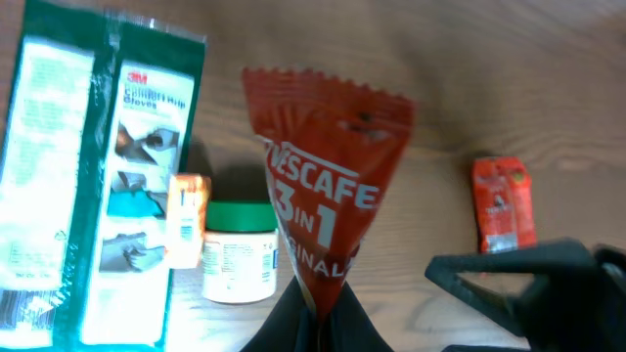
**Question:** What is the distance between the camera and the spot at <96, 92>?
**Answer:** 265 millimeters.

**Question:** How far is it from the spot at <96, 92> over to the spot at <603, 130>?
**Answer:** 786 millimeters.

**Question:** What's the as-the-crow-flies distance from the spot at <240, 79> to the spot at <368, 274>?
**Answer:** 266 millimeters.

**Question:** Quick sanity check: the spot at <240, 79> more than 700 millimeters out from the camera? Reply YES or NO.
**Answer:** NO.

